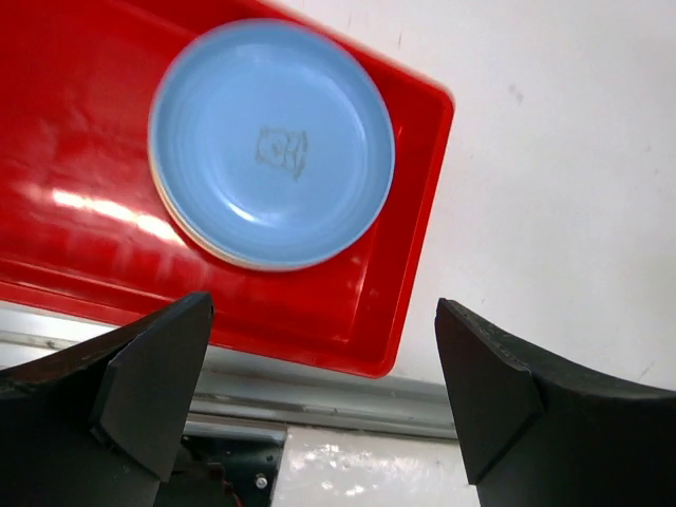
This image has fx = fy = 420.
Operator: In terms of distance to the camera, which is greater: the point at [555, 364] or the point at [104, 279]?
Robot: It's the point at [104, 279].
Operator: Depth of the point at [203, 149] from the viewer?
Robot: I'd estimate 32.8cm.
Operator: Next: the point at [113, 210] or the point at [172, 72], which is closer to the camera?
Robot: The point at [172, 72] is closest.
Operator: Check which of the point at [351, 436] and the point at [287, 98] is farther from the camera.
Robot: The point at [351, 436] is the more distant one.
Operator: Kindly provide the distance between the point at [203, 149] and the point at [104, 279].
Robot: I'd say 15.0cm.
Operator: Tell me how far it is between the point at [172, 72] and the point at [555, 364].
Robot: 32.1cm
